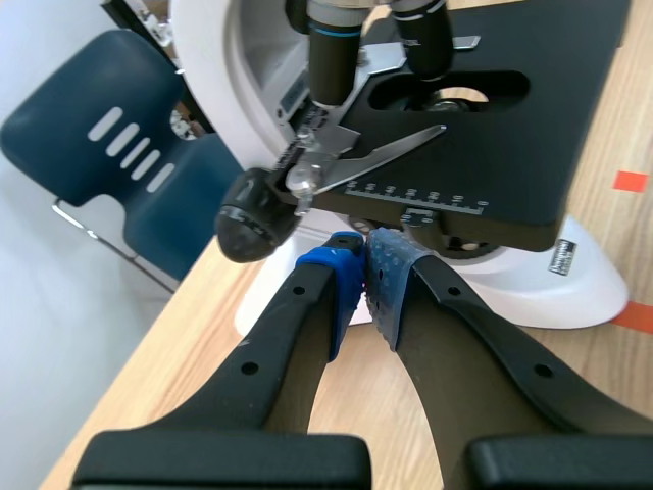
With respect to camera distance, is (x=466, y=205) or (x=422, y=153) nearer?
(x=466, y=205)

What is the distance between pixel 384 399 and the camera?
11.93 inches

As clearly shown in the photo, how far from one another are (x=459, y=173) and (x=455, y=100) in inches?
2.50

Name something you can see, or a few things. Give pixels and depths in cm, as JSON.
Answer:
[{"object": "black knob", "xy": [250, 216], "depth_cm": 25.9}]

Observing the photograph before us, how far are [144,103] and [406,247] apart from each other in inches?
46.44

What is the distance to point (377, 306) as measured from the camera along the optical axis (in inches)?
5.09

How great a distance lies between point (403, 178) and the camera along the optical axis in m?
0.17

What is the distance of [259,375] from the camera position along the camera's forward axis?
0.225 ft

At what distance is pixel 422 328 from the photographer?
0.329 ft

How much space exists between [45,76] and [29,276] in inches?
22.99

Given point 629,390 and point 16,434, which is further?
point 16,434

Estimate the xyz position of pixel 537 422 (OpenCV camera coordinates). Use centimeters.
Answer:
(3.2, 2.6, 6.1)

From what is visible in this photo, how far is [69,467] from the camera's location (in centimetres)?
39.1

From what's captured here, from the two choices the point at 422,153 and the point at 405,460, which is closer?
the point at 422,153

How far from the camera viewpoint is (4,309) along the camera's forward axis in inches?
36.53

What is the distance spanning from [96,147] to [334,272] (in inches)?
44.33

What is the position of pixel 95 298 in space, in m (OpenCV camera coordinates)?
(-0.651, 0.129, 1.107)

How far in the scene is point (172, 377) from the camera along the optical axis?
1.309 ft
